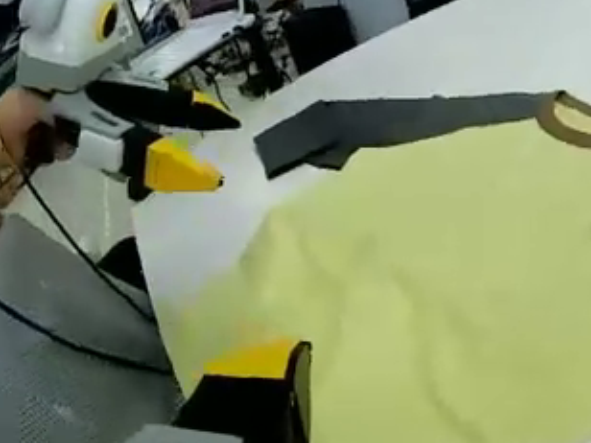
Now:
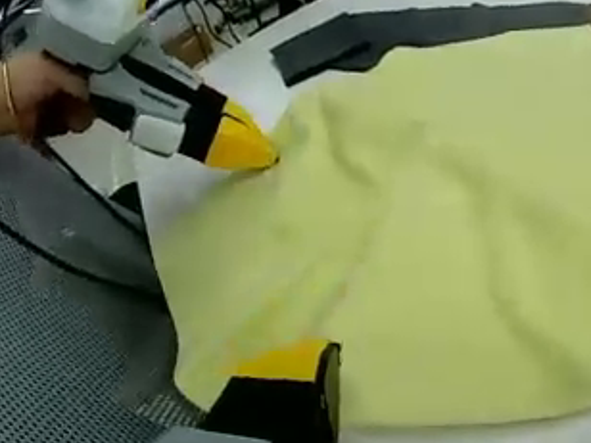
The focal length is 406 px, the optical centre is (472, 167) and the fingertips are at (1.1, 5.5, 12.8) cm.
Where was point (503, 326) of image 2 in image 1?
[434, 410]
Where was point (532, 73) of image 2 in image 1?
[476, 176]
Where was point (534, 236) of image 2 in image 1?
[461, 339]
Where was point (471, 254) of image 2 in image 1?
[410, 354]
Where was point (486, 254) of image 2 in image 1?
[421, 354]
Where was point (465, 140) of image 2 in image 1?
[411, 249]
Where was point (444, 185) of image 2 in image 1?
[389, 296]
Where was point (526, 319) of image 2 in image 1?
[451, 408]
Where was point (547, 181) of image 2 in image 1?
[476, 287]
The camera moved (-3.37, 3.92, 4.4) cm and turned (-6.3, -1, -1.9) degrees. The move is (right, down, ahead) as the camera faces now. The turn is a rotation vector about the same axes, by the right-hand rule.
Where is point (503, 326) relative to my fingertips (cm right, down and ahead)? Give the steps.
In image 1: (434, 410)
Lens distortion: too large to triangulate
Depth ≈ 14.7 cm
Right of the camera ≈ 1.2 cm
Down from the camera ≈ 6.1 cm
Offset = (right, down, depth) - fingertips = (1.2, 6.1, 14.7) - (1.1, 5.5, 12.8) = (0.1, 0.6, 1.9) cm
Would closing now pinch that exact spot? no
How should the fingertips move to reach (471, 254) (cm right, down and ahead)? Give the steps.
In image 1: (410, 354)
Lens distortion: too large to triangulate
Depth ≈ 17.4 cm
Right of the camera = (x - centre x) · depth / focal length = (471 - 472) · 17.4 / 406 = 0.0 cm
Down from the camera = (y - centre y) · depth / focal length = (254 - 167) · 17.4 / 406 = 3.7 cm
Offset = (right, down, depth) - fingertips = (0.0, 3.7, 17.4) - (1.1, 5.5, 12.8) = (-1.1, -1.8, 4.6) cm
Would closing now pinch that exact spot? no
